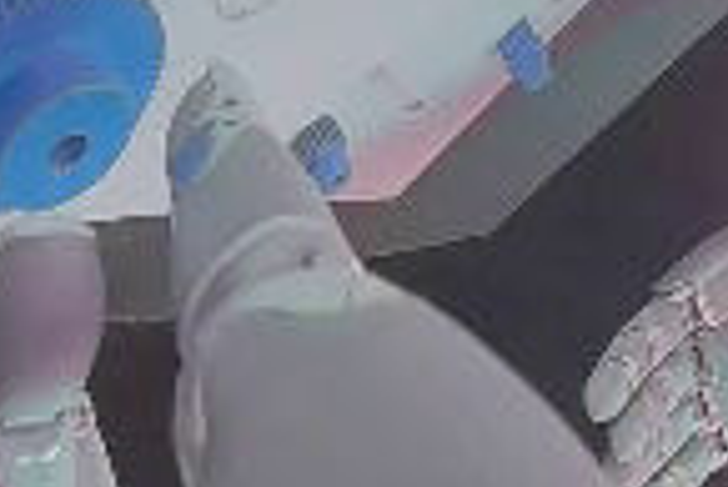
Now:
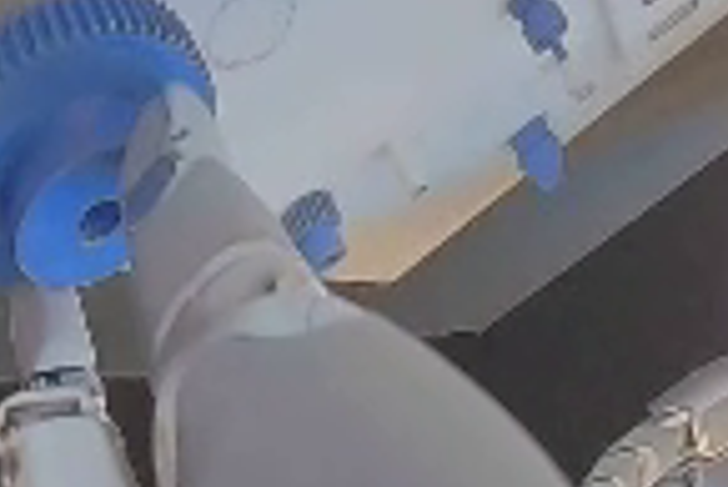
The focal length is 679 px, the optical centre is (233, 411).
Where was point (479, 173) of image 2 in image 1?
[470, 81]
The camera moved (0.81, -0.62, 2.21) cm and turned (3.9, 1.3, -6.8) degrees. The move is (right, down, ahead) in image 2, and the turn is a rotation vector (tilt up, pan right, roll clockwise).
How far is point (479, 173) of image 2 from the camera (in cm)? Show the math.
In image 1: (470, 81)
Lens distortion: too large to triangulate
Depth by eye ≈ 30.9 cm
